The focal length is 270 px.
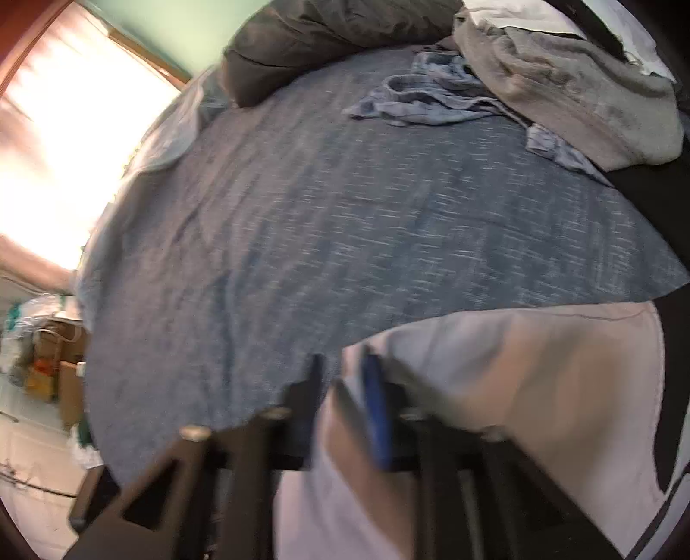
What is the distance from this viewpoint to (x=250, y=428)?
0.223ft

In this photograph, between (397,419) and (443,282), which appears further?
(443,282)

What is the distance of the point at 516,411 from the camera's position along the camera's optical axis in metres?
0.086

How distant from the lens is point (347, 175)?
225mm

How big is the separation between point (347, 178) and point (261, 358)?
0.566 ft

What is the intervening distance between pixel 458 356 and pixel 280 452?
0.262 ft

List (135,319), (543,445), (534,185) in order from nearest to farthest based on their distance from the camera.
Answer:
1. (543,445)
2. (534,185)
3. (135,319)

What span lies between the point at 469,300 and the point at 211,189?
0.426 m

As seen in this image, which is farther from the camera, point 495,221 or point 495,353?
point 495,221

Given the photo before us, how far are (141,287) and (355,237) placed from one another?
1.467ft

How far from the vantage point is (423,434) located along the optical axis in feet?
0.220

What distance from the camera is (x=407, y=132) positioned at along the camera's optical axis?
20.8 centimetres

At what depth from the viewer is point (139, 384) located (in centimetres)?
29.4

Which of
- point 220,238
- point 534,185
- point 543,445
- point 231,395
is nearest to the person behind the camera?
point 543,445

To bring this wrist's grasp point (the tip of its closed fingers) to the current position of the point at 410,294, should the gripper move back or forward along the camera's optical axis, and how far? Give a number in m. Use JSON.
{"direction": "forward", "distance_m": 0.031}

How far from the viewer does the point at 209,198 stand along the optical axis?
0.372 m

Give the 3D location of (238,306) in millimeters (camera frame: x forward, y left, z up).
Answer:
(237, 100, -9)

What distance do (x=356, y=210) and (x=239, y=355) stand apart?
0.157m

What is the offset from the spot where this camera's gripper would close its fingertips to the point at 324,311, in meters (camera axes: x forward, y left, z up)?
(0.058, 0.015, 0.026)

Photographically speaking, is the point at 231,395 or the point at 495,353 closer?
the point at 495,353

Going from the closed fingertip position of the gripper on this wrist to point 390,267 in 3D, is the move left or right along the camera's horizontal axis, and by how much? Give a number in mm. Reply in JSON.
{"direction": "right", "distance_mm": 29}

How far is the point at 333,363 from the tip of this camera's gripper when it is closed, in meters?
0.042

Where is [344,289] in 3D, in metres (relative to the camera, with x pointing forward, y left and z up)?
(0.185, 0.000, 0.005)

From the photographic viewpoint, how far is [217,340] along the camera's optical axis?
236 millimetres

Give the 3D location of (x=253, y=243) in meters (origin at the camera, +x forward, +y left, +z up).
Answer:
(0.259, 0.094, 0.055)

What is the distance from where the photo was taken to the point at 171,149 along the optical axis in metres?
0.612

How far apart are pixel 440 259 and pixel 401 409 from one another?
0.352ft
